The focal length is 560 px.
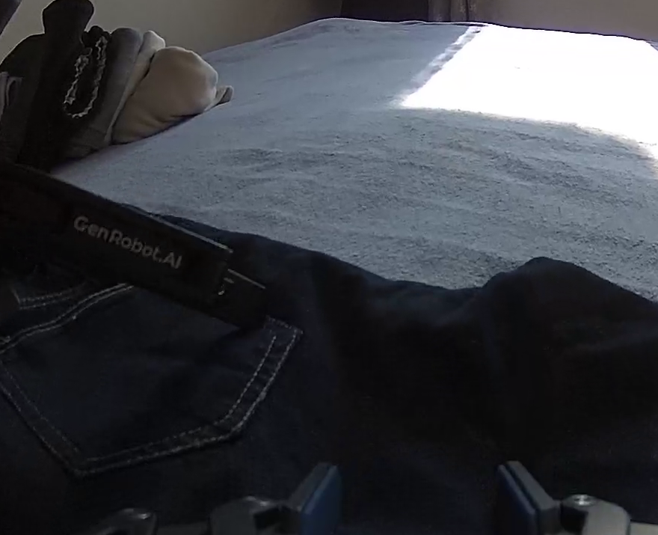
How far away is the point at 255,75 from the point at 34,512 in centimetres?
96.3

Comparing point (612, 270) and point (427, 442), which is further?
point (612, 270)

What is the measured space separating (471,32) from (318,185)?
120.4 centimetres

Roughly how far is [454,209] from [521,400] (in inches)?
8.20

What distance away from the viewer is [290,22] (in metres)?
2.44

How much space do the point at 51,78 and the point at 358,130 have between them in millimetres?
393

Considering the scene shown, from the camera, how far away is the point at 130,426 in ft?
0.58

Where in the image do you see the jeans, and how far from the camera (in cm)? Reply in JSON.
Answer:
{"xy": [570, 387], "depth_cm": 15.4}

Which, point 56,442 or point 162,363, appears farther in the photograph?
point 162,363

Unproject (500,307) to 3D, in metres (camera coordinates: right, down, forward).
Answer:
(0.060, 0.014, 0.188)

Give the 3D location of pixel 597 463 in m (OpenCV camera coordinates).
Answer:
(0.073, 0.053, 0.133)

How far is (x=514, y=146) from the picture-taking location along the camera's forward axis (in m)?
0.45

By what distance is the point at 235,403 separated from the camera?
18.3 centimetres

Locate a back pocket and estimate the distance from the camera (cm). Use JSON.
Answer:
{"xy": [137, 373], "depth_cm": 20.3}

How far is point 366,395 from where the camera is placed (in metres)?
0.18

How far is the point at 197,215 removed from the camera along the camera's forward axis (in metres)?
0.39

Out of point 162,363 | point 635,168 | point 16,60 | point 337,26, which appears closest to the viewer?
point 162,363

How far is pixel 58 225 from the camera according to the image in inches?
5.85

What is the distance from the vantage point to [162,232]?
159 millimetres
